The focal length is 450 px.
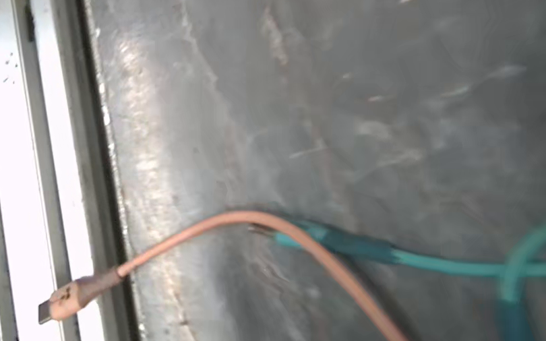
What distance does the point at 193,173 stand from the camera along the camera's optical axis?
15.7 cm

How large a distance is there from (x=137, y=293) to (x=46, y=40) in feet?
0.32

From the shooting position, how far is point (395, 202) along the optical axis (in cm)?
15.2

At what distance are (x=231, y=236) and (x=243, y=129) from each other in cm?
3.4

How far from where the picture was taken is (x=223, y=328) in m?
0.16

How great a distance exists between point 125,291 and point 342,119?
3.63 inches

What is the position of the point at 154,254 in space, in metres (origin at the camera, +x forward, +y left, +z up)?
(0.156, 0.041, -0.028)

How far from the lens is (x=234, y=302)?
0.513ft

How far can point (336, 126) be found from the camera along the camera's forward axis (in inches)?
6.04

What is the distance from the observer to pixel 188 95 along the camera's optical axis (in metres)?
0.16

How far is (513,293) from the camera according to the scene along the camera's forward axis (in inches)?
5.89

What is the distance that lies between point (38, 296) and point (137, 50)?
0.10 meters

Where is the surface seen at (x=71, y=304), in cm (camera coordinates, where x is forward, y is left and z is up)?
(15.4, 7.2, -4.7)

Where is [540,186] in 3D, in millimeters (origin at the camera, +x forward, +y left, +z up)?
(150, -65, -3)

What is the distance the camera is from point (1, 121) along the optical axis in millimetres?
163

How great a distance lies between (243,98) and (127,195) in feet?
0.17

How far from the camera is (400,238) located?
0.15 m

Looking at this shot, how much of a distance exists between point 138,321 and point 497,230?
110mm
